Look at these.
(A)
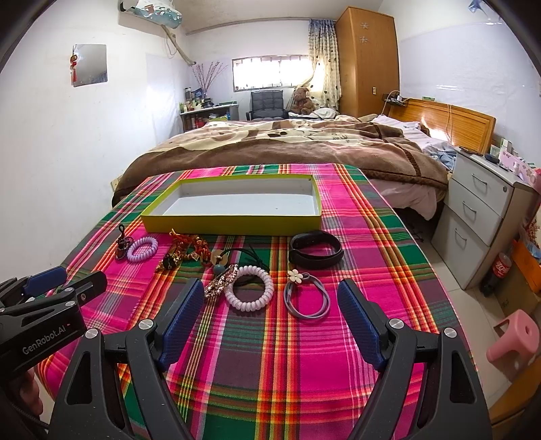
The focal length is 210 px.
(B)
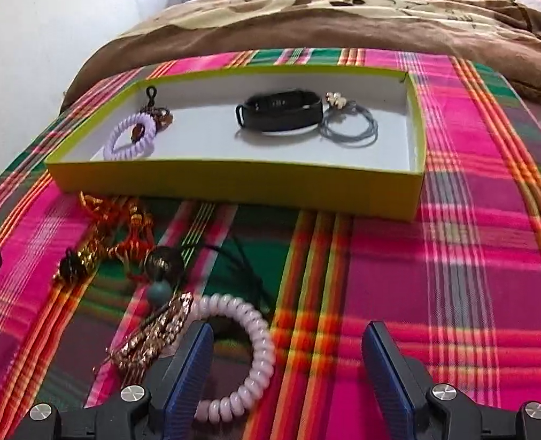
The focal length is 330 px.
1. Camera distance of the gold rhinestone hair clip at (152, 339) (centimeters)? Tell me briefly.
That's 13.1 cm.
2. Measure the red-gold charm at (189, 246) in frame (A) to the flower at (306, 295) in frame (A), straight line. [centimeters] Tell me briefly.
roughly 17.1 cm
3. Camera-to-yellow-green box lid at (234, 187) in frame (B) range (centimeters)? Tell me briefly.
Roughly 18.5 cm from the viewpoint.
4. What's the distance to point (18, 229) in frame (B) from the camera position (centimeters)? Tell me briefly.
That's 22.5 cm.
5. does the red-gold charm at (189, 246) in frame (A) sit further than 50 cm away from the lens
No.
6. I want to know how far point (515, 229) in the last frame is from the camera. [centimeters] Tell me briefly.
I'd estimate 15.2 cm.
